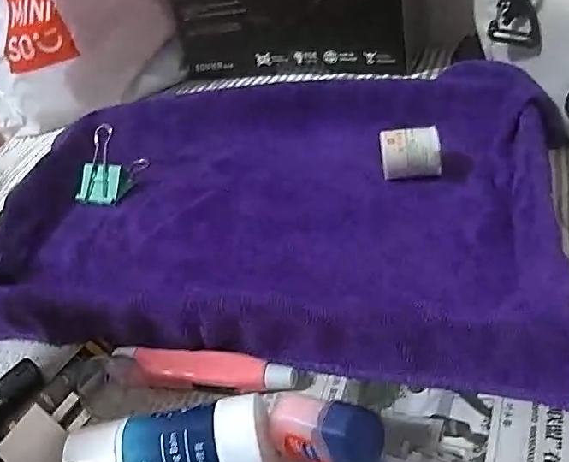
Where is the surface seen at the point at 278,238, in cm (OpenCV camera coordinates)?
(-0.3, 0.4, 28.2)

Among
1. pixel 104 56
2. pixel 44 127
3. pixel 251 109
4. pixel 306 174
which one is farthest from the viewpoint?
pixel 44 127

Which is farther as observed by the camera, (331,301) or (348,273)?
(348,273)

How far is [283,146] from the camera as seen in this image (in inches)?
14.19

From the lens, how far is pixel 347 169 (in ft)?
1.054

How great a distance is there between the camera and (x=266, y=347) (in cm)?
21.1

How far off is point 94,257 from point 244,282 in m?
0.109

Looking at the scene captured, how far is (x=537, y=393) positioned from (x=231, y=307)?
12.3cm

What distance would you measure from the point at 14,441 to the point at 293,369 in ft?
0.406

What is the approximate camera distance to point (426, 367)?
18.9 centimetres

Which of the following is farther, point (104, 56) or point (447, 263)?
point (104, 56)

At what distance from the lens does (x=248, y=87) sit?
0.377 metres

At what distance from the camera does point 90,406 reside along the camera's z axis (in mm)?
225

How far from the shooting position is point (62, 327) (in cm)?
24.8

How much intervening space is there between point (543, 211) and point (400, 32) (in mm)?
257

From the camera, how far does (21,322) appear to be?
0.257 m

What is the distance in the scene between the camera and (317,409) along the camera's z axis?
163 millimetres

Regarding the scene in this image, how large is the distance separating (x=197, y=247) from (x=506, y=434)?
0.188 m

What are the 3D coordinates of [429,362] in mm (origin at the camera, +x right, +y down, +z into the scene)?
(54, 48, 187)

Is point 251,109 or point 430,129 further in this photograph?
point 251,109

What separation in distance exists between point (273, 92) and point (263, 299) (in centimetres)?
21.1

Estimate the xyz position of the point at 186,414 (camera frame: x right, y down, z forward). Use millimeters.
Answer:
(-34, 61, 171)

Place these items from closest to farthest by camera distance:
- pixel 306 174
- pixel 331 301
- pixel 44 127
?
pixel 331 301 → pixel 306 174 → pixel 44 127
